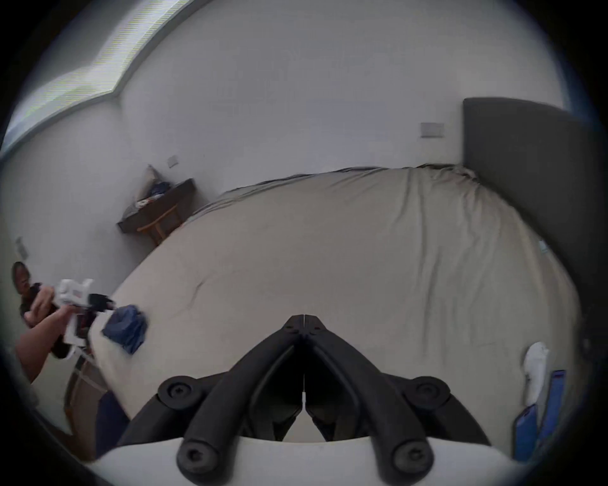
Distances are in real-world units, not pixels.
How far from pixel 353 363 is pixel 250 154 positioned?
1424 millimetres

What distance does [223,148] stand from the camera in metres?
1.22

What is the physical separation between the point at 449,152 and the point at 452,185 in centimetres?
43.3

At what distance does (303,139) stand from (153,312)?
1.25 m

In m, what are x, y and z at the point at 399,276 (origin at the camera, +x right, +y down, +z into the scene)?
(0.232, 0.079, 0.392)

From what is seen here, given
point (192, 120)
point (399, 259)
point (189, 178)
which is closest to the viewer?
point (399, 259)

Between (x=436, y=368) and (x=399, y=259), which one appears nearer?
(x=436, y=368)

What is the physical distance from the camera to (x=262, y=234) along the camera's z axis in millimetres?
693

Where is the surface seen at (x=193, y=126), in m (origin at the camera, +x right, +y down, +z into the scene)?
(-0.925, -0.983, 1.113)

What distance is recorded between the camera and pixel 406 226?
533 millimetres

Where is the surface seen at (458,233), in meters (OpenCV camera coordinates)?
(0.497, -0.034, 0.440)

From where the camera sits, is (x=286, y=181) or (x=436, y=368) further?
(x=286, y=181)

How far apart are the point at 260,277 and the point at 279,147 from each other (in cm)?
100.8

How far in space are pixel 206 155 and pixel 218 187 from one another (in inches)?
12.18

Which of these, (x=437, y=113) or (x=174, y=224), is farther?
(x=174, y=224)

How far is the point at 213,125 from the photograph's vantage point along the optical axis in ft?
3.60

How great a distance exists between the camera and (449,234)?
44.8cm

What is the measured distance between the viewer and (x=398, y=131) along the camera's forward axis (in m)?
0.90

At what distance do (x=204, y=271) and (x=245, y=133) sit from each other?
1053 mm

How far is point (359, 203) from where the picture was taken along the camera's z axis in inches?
28.48

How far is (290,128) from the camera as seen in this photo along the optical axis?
3.446ft

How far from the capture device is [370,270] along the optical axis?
43.2 centimetres

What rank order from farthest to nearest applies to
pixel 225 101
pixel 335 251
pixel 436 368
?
pixel 225 101 > pixel 335 251 > pixel 436 368
